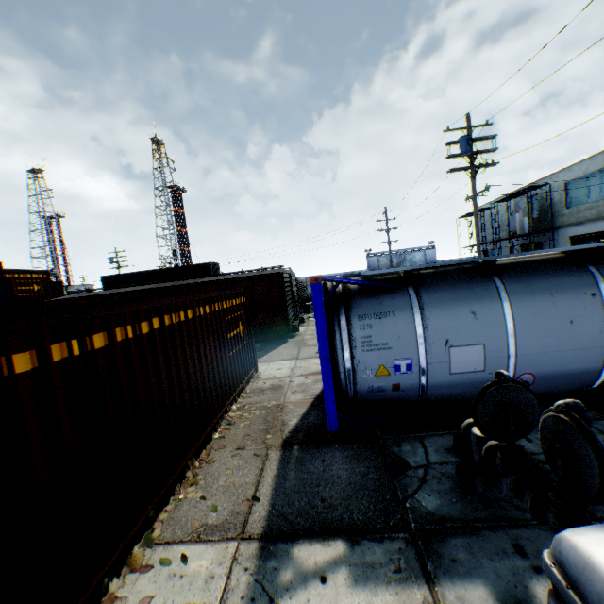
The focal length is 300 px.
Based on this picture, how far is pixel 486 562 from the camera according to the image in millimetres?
2969

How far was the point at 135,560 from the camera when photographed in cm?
346

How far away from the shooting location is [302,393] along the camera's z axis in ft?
26.3

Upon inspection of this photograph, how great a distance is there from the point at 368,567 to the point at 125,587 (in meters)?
2.56

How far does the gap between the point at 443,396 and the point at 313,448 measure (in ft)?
8.62

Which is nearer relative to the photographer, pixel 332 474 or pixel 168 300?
pixel 332 474

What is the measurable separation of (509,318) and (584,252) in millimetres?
1864

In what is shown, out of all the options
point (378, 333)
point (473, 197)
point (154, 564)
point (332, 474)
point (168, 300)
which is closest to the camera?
point (154, 564)

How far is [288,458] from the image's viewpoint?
202 inches

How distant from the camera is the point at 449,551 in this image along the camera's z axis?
3131 mm

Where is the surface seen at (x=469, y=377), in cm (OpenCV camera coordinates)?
(302, 135, 545)

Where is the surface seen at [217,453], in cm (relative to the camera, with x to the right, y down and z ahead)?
(-155, 279, 556)

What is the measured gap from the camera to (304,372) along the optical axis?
32.1ft

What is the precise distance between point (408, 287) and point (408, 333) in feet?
2.88

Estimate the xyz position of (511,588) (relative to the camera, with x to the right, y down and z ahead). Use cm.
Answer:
(189, 257, 271)

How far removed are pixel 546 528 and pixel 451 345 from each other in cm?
266

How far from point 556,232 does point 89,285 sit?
287 feet

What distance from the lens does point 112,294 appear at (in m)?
15.9

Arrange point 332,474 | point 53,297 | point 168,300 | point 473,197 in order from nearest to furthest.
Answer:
point 332,474, point 168,300, point 473,197, point 53,297

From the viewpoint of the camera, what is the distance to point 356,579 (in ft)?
9.71

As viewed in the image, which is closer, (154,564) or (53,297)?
(154,564)

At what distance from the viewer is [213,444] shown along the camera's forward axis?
5883mm

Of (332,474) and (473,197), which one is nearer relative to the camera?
(332,474)
